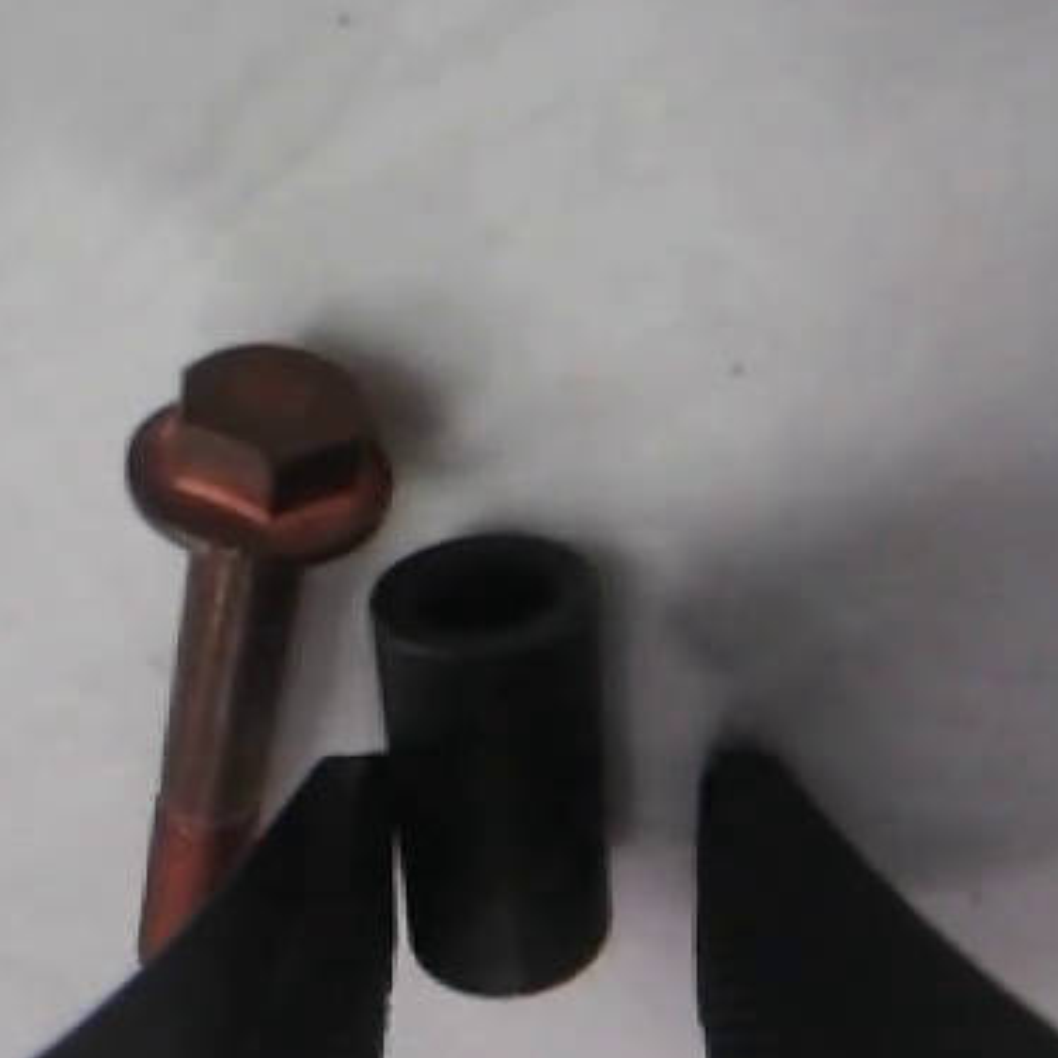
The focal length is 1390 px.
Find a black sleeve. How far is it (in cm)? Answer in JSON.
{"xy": [495, 658], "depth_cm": 10.1}
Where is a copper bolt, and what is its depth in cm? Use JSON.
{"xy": [227, 627], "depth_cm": 11.0}
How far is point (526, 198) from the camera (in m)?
0.101
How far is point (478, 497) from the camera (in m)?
0.112
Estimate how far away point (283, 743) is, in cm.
12.9
